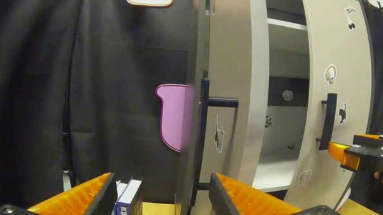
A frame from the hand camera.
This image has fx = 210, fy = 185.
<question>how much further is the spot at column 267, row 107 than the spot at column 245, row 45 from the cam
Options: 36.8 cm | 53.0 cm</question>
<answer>53.0 cm</answer>
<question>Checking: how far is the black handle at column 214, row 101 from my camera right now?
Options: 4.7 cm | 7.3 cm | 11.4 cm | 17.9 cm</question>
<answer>17.9 cm</answer>
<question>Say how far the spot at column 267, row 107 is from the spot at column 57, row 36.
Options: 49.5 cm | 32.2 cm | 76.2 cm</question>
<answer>76.2 cm</answer>
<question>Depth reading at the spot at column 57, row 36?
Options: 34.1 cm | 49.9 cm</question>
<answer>49.9 cm</answer>
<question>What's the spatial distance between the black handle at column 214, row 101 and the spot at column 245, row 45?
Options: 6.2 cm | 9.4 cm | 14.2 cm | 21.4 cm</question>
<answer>6.2 cm</answer>
